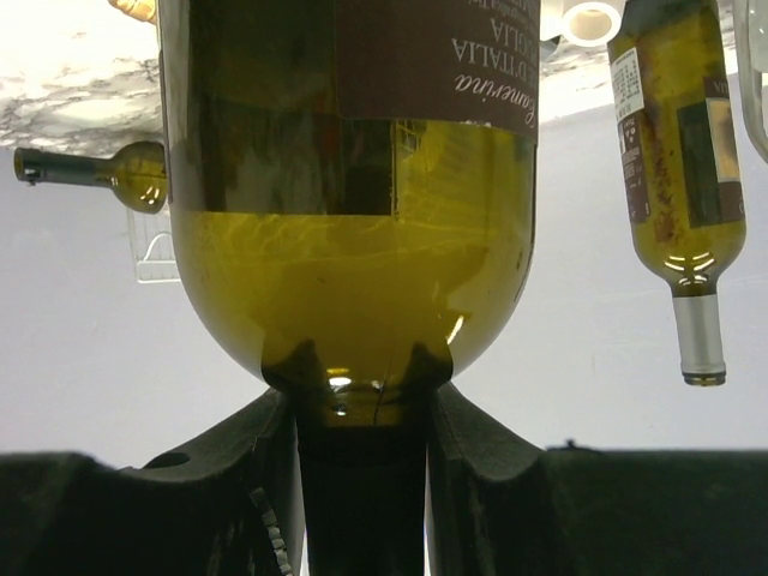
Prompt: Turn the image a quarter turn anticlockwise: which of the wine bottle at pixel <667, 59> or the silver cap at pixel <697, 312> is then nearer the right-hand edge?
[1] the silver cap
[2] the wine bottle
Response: [1] the silver cap

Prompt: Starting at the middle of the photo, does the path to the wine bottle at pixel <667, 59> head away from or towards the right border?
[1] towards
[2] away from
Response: [1] towards

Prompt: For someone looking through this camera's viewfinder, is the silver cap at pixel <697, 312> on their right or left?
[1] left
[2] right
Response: [2] right

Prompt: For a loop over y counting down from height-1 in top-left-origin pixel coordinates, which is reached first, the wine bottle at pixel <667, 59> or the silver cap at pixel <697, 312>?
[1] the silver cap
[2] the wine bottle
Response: [1] the silver cap

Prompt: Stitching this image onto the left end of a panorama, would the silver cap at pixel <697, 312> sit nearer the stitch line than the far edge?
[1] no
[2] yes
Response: [2] yes

